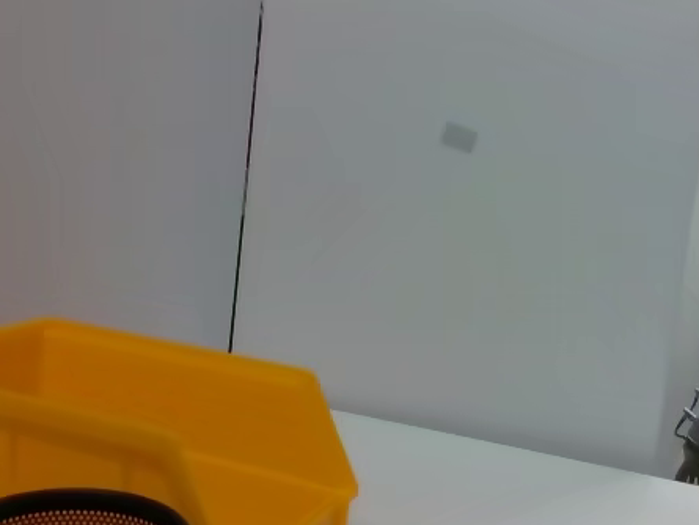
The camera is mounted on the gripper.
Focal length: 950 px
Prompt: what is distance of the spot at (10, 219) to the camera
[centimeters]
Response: 79.9

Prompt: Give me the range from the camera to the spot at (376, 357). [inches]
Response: 34.6

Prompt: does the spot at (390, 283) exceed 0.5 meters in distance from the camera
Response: yes

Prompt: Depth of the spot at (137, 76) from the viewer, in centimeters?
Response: 83.2

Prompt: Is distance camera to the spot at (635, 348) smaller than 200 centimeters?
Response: yes

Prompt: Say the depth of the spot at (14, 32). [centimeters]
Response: 77.4

